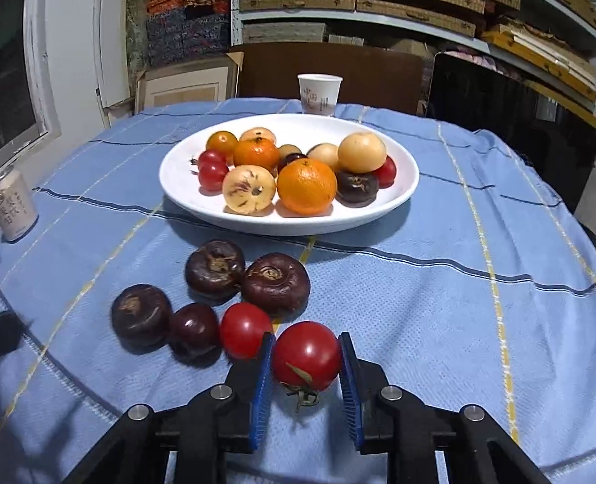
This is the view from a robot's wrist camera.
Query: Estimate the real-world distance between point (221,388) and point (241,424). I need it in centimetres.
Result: 1.5
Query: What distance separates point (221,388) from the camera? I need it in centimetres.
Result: 7.4
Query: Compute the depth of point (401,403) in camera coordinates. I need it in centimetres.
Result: 6.6
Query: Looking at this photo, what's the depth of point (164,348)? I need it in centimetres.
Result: 14.2
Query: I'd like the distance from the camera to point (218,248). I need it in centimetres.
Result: 17.4
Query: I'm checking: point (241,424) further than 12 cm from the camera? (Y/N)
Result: N.
